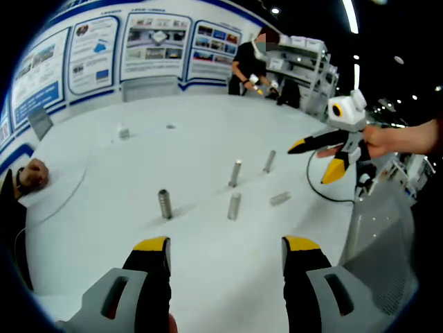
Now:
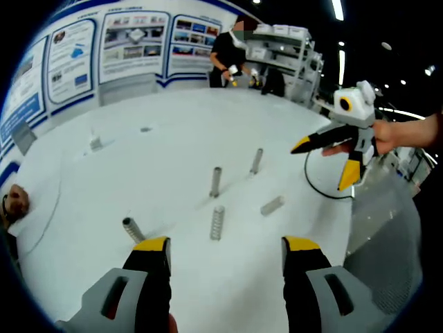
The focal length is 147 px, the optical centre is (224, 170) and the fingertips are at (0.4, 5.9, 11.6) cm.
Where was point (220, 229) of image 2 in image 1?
[236, 212]
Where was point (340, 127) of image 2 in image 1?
[334, 131]
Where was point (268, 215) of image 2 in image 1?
[276, 206]
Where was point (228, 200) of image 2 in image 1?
[243, 191]
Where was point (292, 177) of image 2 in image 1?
[297, 178]
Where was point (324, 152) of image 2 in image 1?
[318, 155]
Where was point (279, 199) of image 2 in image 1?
[286, 194]
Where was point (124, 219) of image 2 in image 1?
[160, 190]
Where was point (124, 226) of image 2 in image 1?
[160, 195]
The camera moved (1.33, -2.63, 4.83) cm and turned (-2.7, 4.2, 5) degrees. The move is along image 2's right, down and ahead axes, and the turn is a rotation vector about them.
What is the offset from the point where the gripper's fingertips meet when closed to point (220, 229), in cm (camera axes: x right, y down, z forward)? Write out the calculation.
In image 1: (236, 212)
Lens distortion: too large to triangulate
Estimated depth ≈ 20.0 cm
Right of the camera ≈ -0.5 cm
Down from the camera ≈ 8.6 cm
From the fingertips = (right, down, depth) - fingertips = (-0.5, 8.6, 20.0) - (0.4, 5.9, 11.6) = (-0.9, 2.7, 8.4) cm
Between the fingers? no
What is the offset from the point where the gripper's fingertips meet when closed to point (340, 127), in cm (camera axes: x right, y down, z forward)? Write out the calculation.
In image 1: (334, 131)
Lens distortion: too large to triangulate
Estimated depth ≈ 20.1 cm
Right of the camera ≈ 21.7 cm
Down from the camera ≈ -7.9 cm
From the fingertips = (right, down, depth) - fingertips = (21.7, -7.9, 20.1) - (0.4, 5.9, 11.6) = (21.3, -13.8, 8.5) cm
Between the fingers? no
